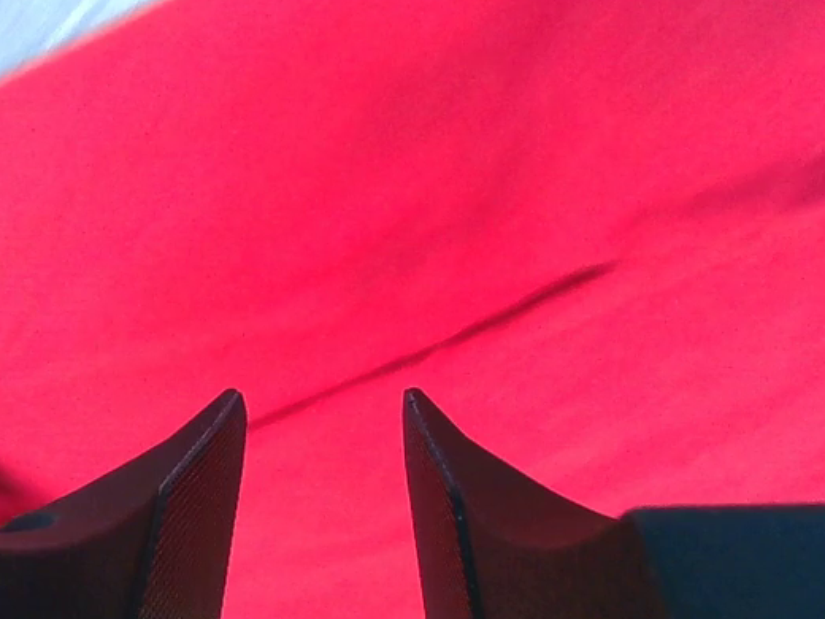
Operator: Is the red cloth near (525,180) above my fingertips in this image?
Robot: Yes.
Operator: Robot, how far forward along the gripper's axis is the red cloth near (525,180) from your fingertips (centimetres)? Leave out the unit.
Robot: 6
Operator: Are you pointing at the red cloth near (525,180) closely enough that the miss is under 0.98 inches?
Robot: No.
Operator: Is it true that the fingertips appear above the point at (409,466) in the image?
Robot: Yes.
